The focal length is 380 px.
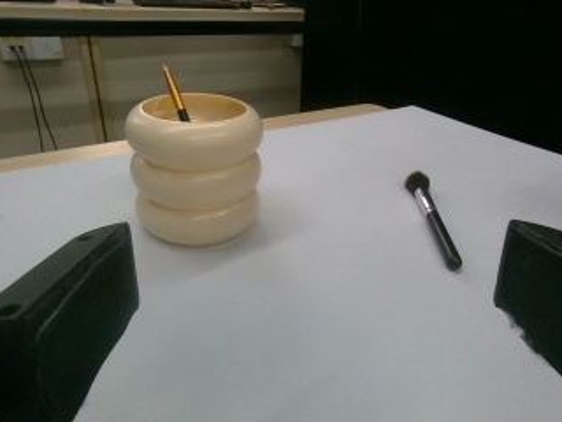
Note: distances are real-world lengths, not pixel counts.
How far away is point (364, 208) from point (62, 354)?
13.22 inches

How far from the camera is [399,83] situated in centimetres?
141.9

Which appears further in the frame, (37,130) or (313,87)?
(313,87)

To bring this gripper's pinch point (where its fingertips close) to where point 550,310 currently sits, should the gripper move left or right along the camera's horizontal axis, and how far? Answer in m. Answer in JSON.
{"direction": "right", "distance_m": 0.043}

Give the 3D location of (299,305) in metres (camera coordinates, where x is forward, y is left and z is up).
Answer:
(0.257, -0.012, -0.063)

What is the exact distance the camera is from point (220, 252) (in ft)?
0.981

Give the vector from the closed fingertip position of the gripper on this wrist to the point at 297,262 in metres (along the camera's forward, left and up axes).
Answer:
(0.181, -0.004, -0.032)

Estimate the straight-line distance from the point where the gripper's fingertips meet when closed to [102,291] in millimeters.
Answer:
59

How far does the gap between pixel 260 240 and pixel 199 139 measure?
0.335 feet

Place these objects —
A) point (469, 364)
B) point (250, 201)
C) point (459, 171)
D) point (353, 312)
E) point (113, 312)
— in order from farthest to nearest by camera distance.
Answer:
point (459, 171), point (250, 201), point (353, 312), point (469, 364), point (113, 312)

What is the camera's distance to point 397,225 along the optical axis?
1.154ft

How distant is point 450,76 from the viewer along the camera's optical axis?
123.0 cm

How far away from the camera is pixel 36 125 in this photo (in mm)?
1302

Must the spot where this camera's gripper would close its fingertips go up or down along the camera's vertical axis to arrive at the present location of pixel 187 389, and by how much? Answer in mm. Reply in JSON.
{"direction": "down", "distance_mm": 86}

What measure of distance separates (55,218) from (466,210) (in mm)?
386

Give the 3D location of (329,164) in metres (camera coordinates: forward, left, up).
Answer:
(0.462, -0.058, 0.056)

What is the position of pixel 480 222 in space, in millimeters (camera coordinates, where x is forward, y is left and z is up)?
(367, -191, -11)

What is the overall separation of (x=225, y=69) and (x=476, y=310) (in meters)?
1.642

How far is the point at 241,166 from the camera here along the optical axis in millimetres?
285

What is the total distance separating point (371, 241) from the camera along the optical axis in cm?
32.7

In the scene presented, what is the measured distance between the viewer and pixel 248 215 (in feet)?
1.026

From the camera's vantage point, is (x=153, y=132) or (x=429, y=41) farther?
(x=429, y=41)

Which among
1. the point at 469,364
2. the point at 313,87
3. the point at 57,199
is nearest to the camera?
the point at 469,364

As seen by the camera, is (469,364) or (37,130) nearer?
(469,364)

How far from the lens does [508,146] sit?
1.825 feet

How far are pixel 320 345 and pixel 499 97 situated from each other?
3.731 ft

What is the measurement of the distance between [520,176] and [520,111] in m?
0.730
